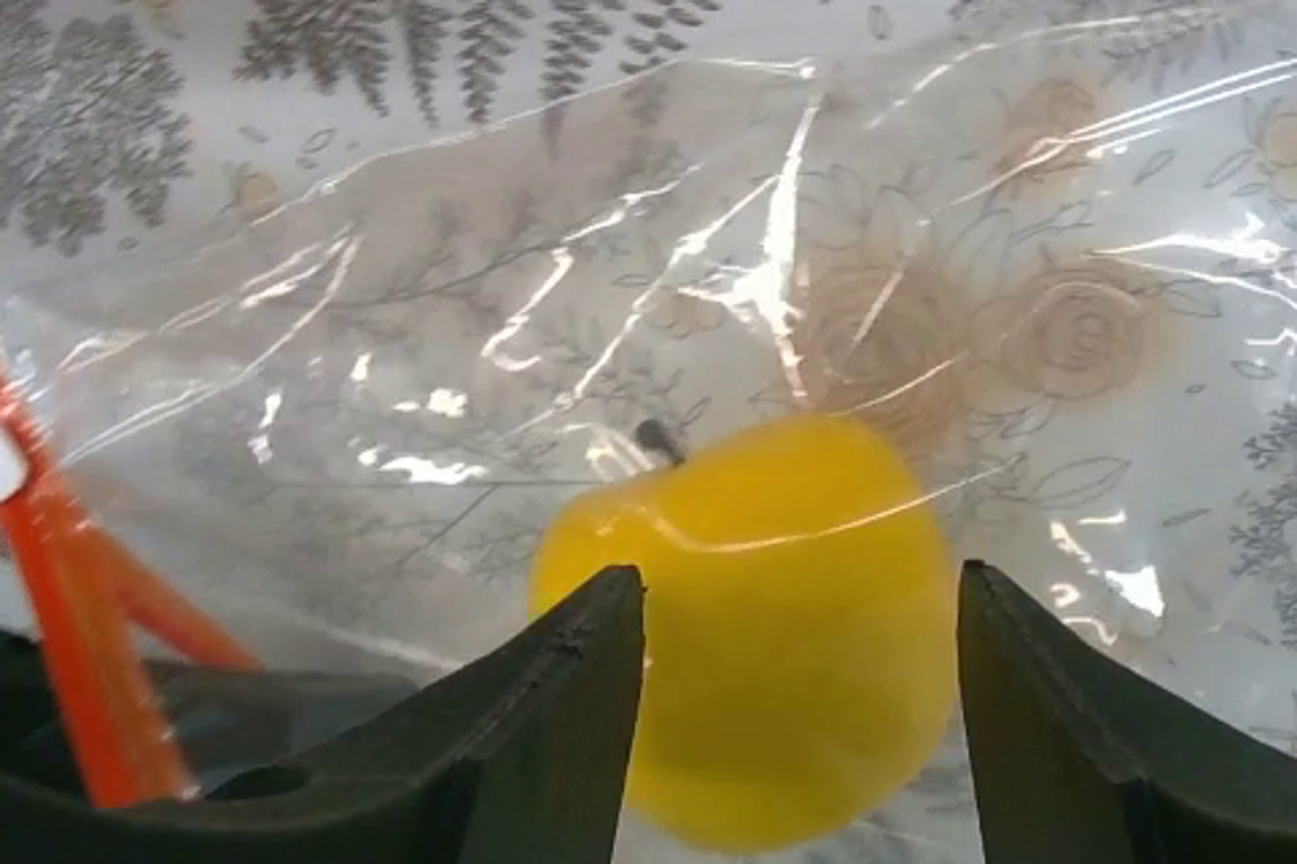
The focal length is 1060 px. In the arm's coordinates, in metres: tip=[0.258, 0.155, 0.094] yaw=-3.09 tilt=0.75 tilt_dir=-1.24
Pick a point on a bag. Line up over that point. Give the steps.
Bag: pixel (1158, 281)
Where the gripper would land: (837, 549)
Error right in the picture ≈ 0.050 m
Error up in the picture ≈ 0.043 m
Picture right, in the arm's axes = (cos(yaw), sin(yaw)) = (cos(-3.09), sin(-3.09)) = (-0.999, -0.052)
Picture up, in the arm's axes = (-sin(yaw), cos(yaw)) = (0.052, -0.999)
Move = error right × picture right + error up × picture up = 0.050 × (-0.999, -0.052) + 0.043 × (0.052, -0.999) = (-0.048, -0.046) m
New position = tip + move = (0.258, 0.155) + (-0.048, -0.046) = (0.210, 0.109) m
Length of the move = √((-0.048)² + (-0.046)²) = 0.066 m
Already lined up (within 0.02 m)? 0.066 ≥ 0.02, so no
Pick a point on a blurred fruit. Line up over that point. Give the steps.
Blurred fruit: pixel (757, 687)
Where the gripper would land: (837, 549)
Error right in the picture ≈ -0.012 m
Error up in the picture ≈ -0.022 m
Picture right, in the arm's axes = (cos(yaw), sin(yaw)) = (cos(-3.09), sin(-3.09)) = (-0.999, -0.052)
Picture up, in the arm's axes = (-sin(yaw), cos(yaw)) = (0.052, -0.999)
Move = error right × picture right + error up × picture up = -0.012 × (-0.999, -0.052) + (-0.022) × (0.052, -0.999) = (0.011, 0.023) m
New position = tip + move = (0.258, 0.155) + (0.011, 0.023) = (0.269, 0.178) m
Length of the move = √(0.011² + 0.023²) = 0.025 m
Already lined up (within 0.02 m)? 0.025 ≥ 0.02, so no
